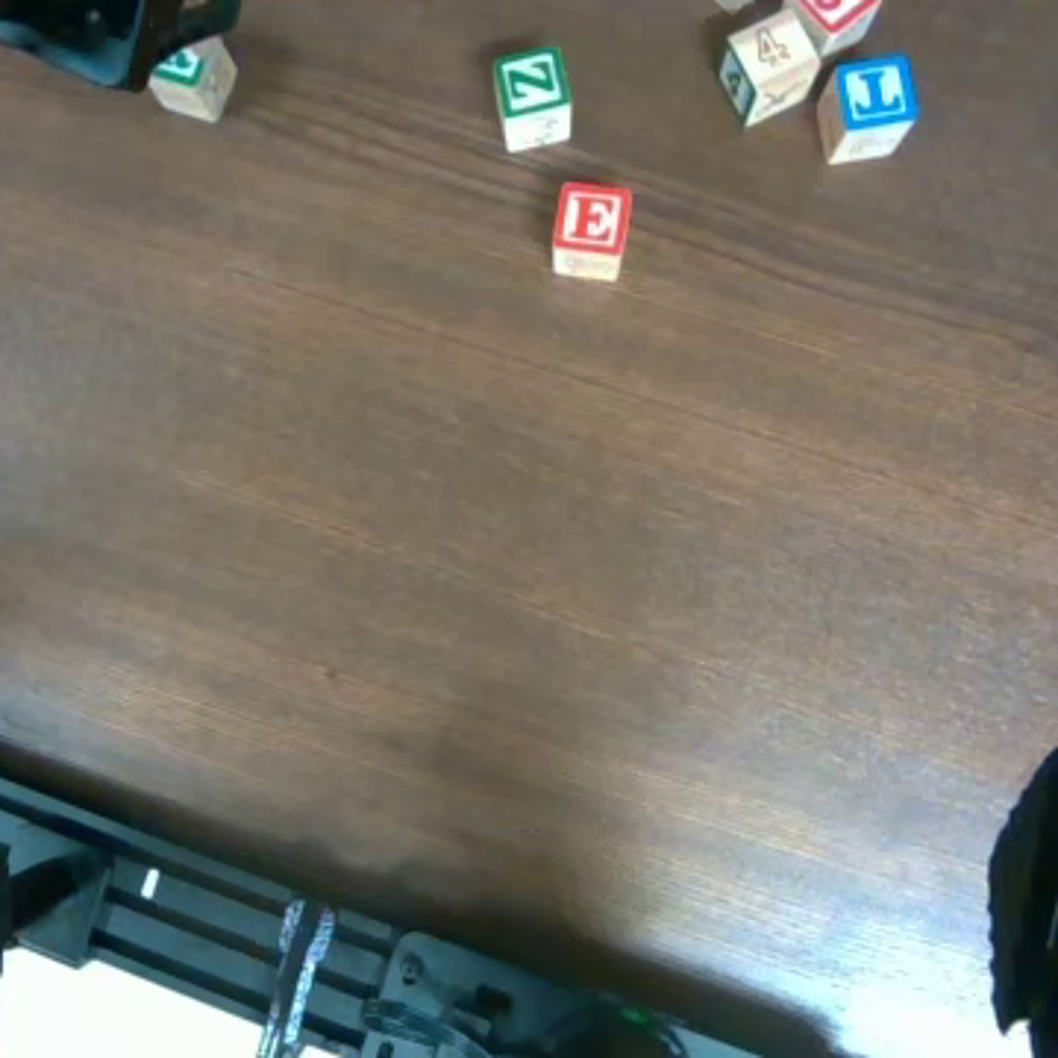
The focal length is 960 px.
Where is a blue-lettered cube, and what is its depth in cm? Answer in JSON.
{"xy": [865, 107], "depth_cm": 40.5}
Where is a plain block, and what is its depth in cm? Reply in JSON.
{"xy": [768, 63], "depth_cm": 41.2}
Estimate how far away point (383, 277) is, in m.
0.452
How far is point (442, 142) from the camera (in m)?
0.456
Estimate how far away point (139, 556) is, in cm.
44.9
